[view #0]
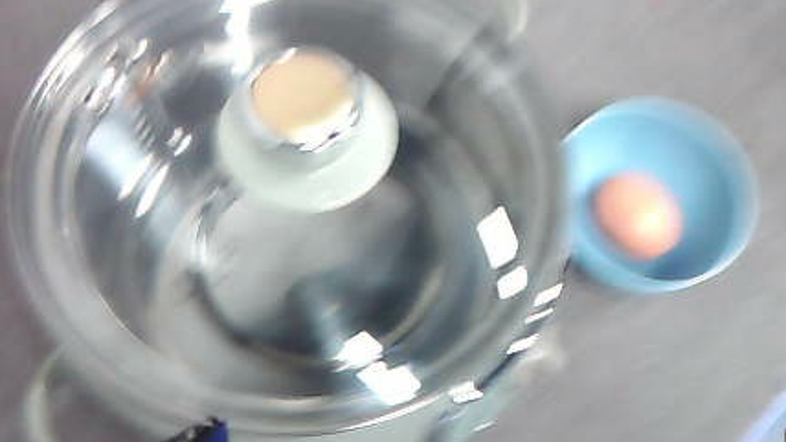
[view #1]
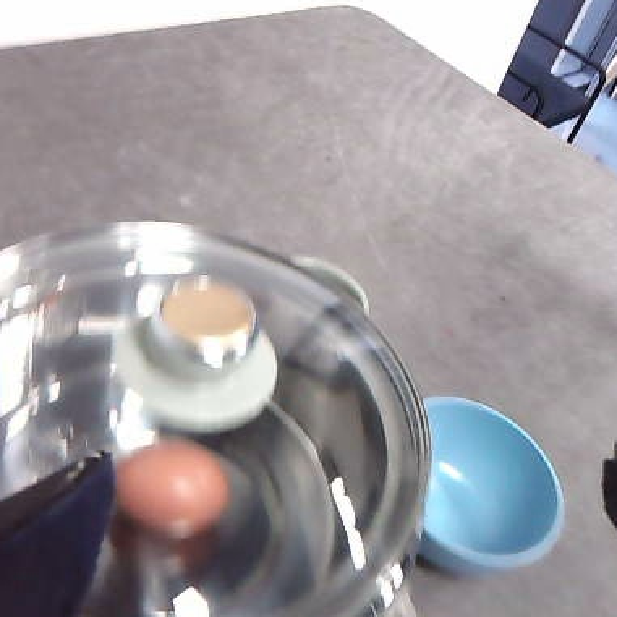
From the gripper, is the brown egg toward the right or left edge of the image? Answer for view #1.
left
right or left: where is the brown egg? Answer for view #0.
right
